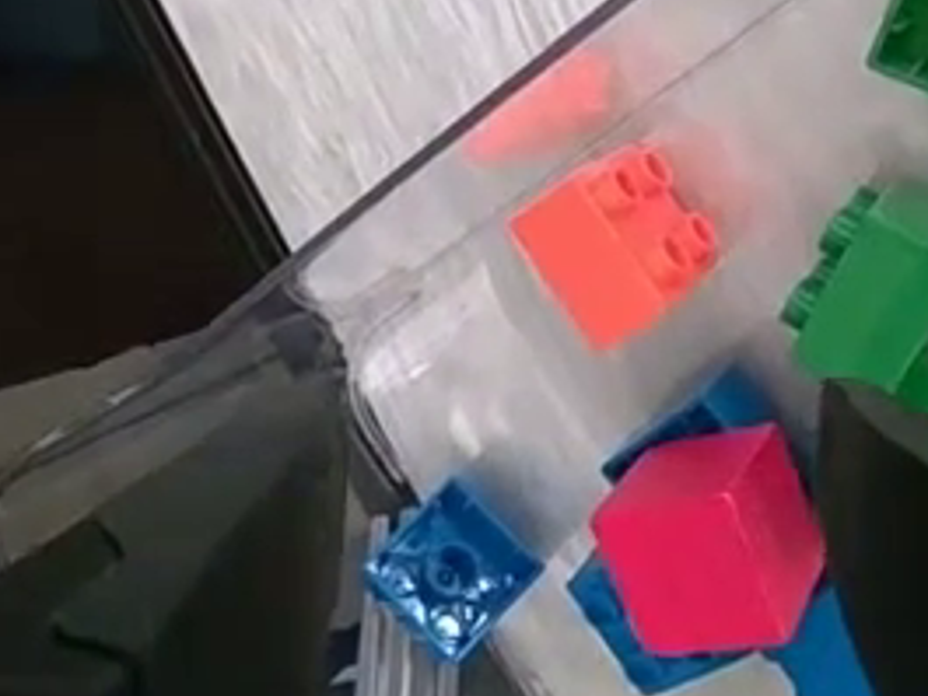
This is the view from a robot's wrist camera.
Which border of the image, right or left, is farther from the red cube seen at column 705, row 526? left
Looking through the camera, which side of the red cube seen at column 705, row 526 does the short blue block seen at column 456, row 568 sit on, left or right? left
